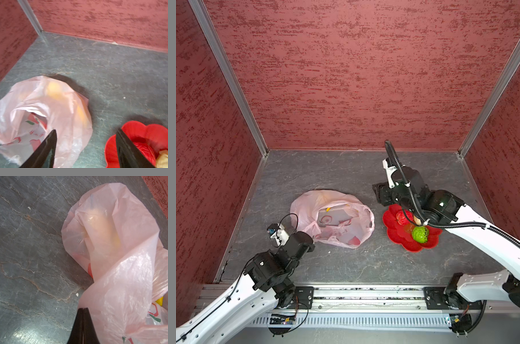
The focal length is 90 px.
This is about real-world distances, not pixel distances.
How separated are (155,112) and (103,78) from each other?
23.4 centimetres

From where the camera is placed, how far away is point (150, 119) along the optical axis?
0.35 metres

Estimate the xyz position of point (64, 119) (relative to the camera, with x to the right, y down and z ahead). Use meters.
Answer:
(-0.051, 0.087, 0.248)

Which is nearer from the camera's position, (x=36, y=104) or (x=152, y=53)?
(x=36, y=104)

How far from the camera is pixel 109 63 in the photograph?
481 millimetres

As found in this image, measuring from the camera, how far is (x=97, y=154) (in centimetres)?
32.7

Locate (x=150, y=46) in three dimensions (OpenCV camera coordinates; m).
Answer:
(0.349, -0.186, 0.488)

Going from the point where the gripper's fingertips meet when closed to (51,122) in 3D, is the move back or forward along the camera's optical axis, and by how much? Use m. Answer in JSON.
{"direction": "forward", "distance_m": 0.134}

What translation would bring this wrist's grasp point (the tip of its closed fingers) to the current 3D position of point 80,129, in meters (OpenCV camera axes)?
(-0.010, 0.073, 0.174)

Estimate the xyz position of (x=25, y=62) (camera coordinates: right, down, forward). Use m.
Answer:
(-0.360, -0.127, 0.585)

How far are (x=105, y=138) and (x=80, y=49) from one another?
0.44m

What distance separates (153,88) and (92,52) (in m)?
0.34

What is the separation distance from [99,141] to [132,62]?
36.3cm

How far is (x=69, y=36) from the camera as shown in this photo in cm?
62.5

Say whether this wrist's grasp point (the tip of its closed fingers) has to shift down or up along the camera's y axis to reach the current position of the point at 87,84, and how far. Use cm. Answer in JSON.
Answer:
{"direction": "up", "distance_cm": 4.8}

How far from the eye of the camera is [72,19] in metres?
0.55

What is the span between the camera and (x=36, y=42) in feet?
2.14

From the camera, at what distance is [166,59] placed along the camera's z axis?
1.439 feet

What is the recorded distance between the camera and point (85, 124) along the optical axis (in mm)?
293

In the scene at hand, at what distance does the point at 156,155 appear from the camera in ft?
0.95

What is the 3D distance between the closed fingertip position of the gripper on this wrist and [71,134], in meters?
0.16

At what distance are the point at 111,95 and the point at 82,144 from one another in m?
0.22

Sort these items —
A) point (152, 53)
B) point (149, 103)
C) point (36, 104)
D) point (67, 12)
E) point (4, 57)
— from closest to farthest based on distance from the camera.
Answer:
point (36, 104)
point (149, 103)
point (152, 53)
point (67, 12)
point (4, 57)

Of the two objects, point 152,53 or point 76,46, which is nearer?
point 152,53

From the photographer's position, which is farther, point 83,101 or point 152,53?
point 152,53

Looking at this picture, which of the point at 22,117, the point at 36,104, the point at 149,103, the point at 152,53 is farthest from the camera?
the point at 152,53

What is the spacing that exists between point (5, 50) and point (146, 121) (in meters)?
0.81
